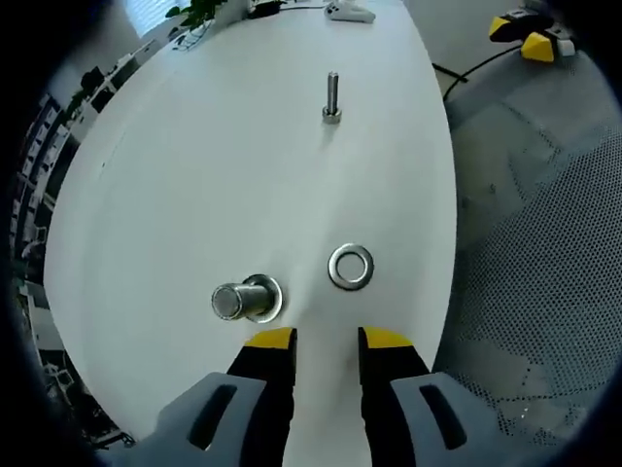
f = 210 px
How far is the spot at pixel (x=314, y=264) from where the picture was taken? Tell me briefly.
The depth of the spot at pixel (x=314, y=264) is 6.6 inches.
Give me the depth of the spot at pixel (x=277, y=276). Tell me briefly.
The distance between the lens and the spot at pixel (x=277, y=276) is 6.5 inches.
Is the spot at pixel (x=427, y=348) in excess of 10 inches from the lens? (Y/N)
N
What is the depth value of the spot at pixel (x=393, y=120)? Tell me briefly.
Relative to the camera, the spot at pixel (x=393, y=120) sits at a depth of 8.1 inches.
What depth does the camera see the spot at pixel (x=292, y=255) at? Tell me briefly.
The spot at pixel (x=292, y=255) is at a depth of 6.6 inches.
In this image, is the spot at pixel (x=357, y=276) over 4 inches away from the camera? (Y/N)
Y
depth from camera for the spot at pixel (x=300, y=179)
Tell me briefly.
The range from the camera to the spot at pixel (x=300, y=179) is 7.3 inches.
